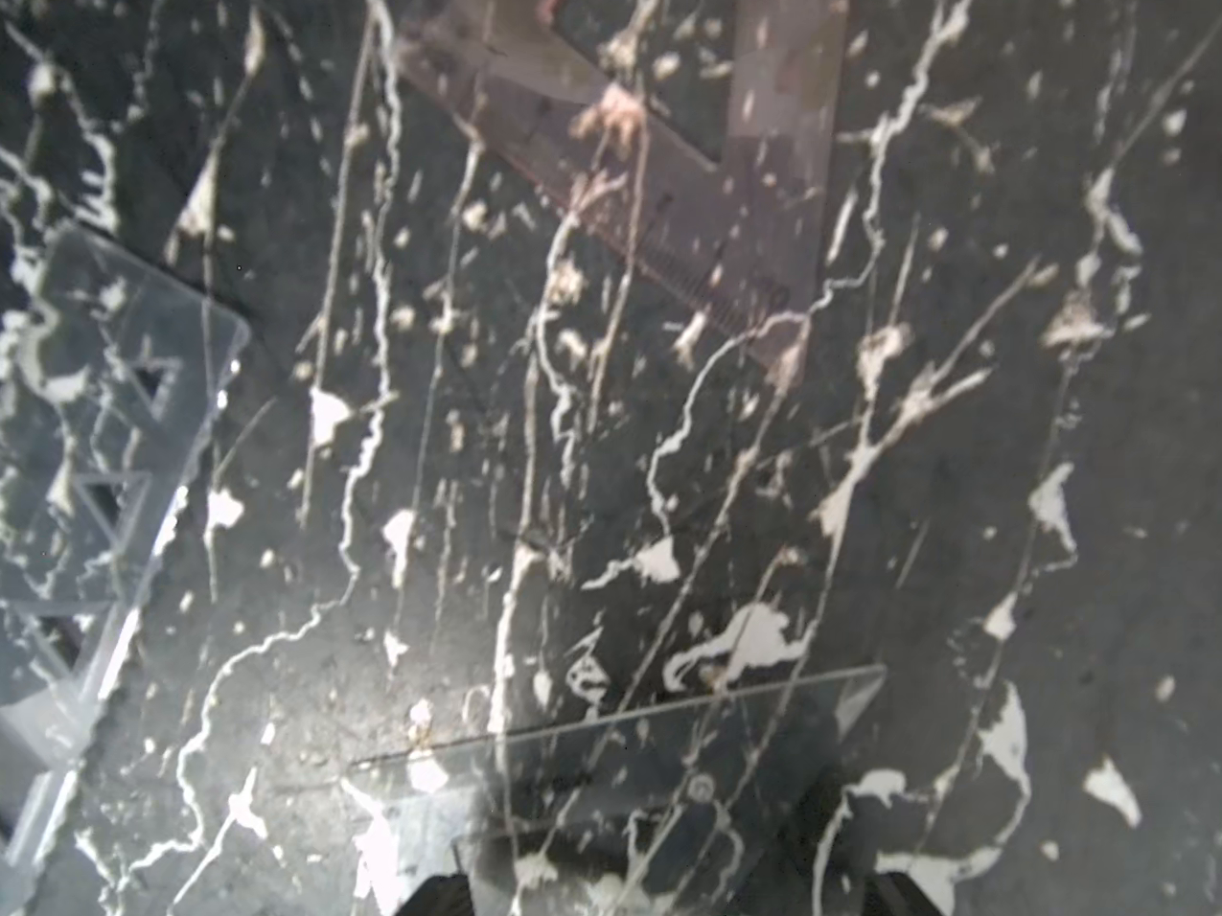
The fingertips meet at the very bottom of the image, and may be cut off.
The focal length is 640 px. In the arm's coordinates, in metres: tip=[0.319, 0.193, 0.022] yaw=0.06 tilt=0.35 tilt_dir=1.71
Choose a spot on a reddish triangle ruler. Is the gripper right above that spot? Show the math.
Reddish triangle ruler: at (672, 158)
Spot straight below the gripper: (701, 863)
Error right in the picture ≈ -0.006 m
Error up in the picture ≈ 0.102 m
Picture right, in the arm's axes = (cos(yaw), sin(yaw)) = (cos(0.06), sin(0.06)) = (0.998, 0.060)
Picture up, in the arm's axes = (-sin(yaw), cos(yaw)) = (-0.060, 0.998)
Move = error right · picture right + error up · picture up = -0.006 · (0.998, 0.060) + 0.102 · (-0.060, 0.998) = (-0.012, 0.101) m
New position = tip + move = (0.319, 0.193) + (-0.012, 0.101) = (0.307, 0.294) m
Distance to move = √((-0.012)² + 0.101²) = 0.102 m
Lined up (within 0.02 m)? 0.102 ≥ 0.02, so no
